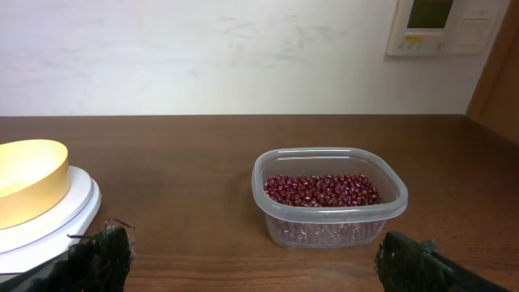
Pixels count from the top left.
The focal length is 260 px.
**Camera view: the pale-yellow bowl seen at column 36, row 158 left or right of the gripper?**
left

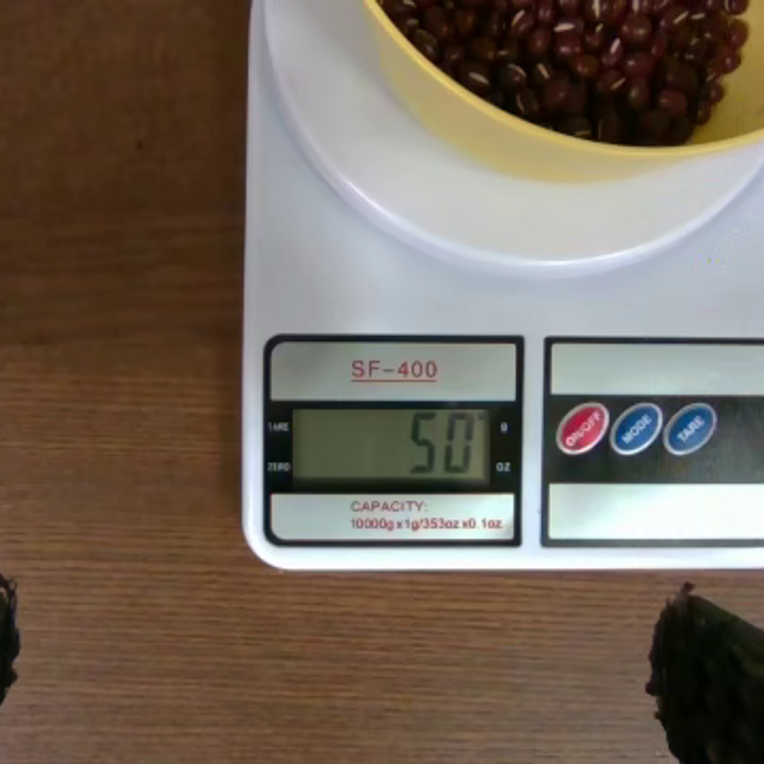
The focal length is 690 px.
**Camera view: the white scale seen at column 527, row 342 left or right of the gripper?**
right

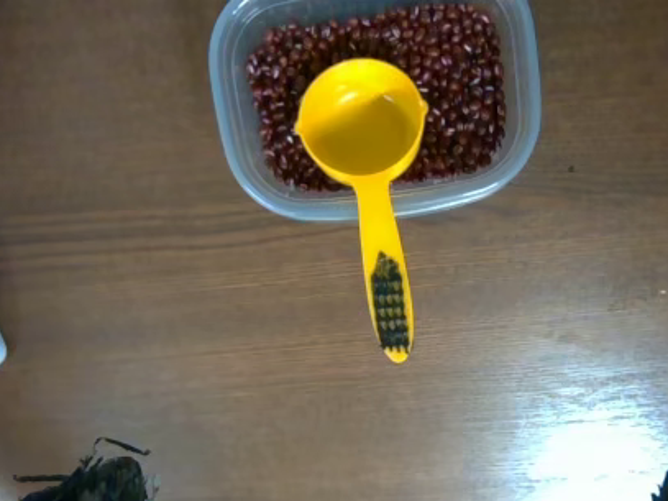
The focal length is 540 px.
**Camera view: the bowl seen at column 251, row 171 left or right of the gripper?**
left

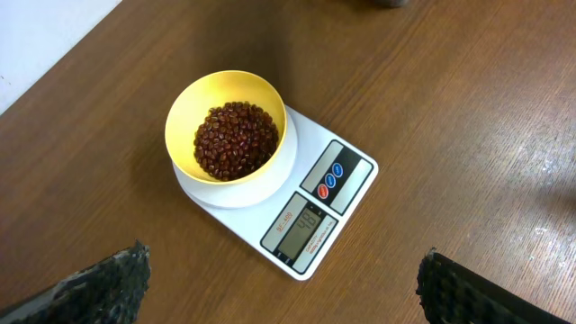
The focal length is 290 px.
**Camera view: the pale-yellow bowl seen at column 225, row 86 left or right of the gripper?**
left

